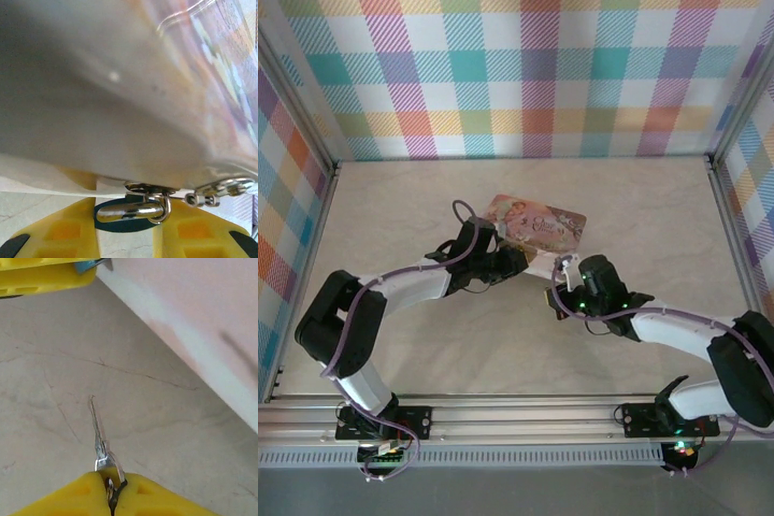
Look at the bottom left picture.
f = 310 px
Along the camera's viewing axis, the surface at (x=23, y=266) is 95 mm out.
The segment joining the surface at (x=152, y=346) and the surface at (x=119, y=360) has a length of 22 mm.
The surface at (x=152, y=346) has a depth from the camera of 192 mm.
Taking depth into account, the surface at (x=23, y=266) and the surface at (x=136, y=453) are 115 mm apart.
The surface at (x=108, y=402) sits 190 mm from the camera.
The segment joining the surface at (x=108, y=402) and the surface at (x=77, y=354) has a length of 43 mm.
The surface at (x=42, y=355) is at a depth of 218 mm.
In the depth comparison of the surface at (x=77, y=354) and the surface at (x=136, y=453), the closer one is the surface at (x=136, y=453).
